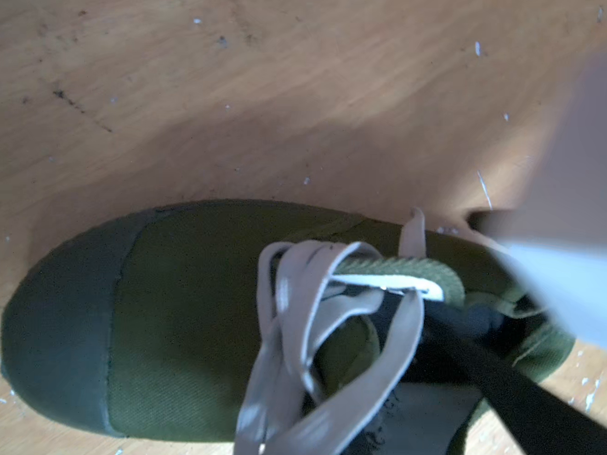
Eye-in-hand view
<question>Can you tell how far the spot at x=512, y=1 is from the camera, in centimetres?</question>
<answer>19.7</answer>
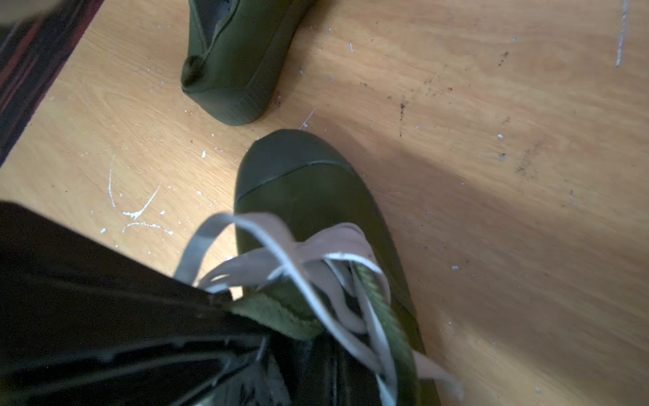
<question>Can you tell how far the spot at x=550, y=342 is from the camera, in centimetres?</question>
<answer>12.5</answer>
